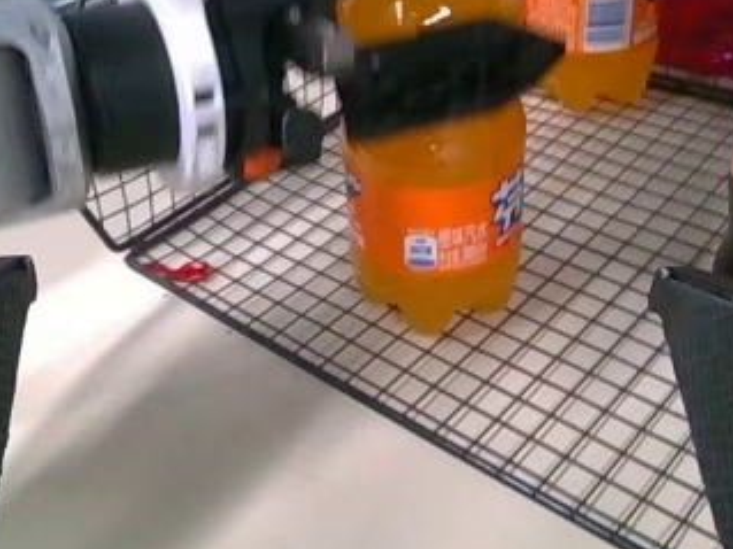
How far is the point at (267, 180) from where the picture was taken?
17.0 in from the camera.

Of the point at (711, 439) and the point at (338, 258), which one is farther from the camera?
The point at (338, 258) is further away.

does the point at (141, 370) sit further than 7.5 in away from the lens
Yes

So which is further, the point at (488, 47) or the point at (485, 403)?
The point at (485, 403) is further.

